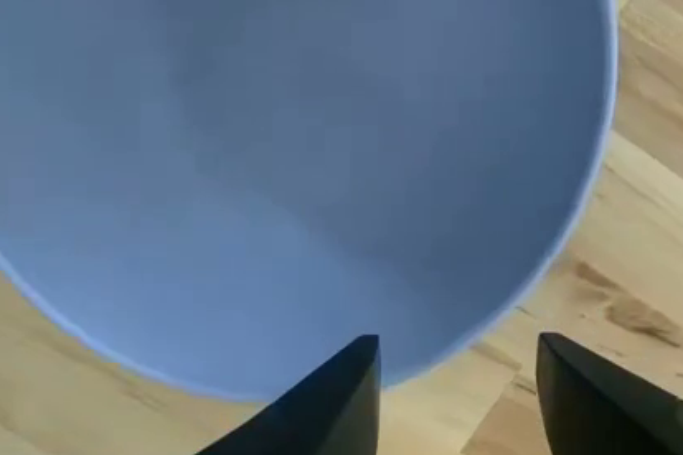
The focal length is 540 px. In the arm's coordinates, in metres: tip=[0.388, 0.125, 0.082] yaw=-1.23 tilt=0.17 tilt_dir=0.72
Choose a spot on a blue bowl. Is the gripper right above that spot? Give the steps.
Blue bowl: at (266, 155)
Where the gripper would land: (458, 270)
Gap right in the image ≈ -0.065 m
Gap up in the image ≈ 0.041 m
Image right, in the arm's axes = (cos(yaw), sin(yaw)) = (cos(-1.23), sin(-1.23)) = (0.334, -0.942)
Image up, in the arm's axes = (-sin(yaw), cos(yaw)) = (0.942, 0.334)
Move = gap right · image right + gap up · image up = -0.065 · (0.334, -0.942) + 0.041 · (0.942, 0.334) = (0.017, 0.075) m
New position = tip + move = (0.388, 0.125) + (0.017, 0.075) = (0.405, 0.200) m
Distance to move = √(0.017² + 0.075²) = 0.077 m
Lined up (within 0.02 m)? 0.077 ≥ 0.02, so no
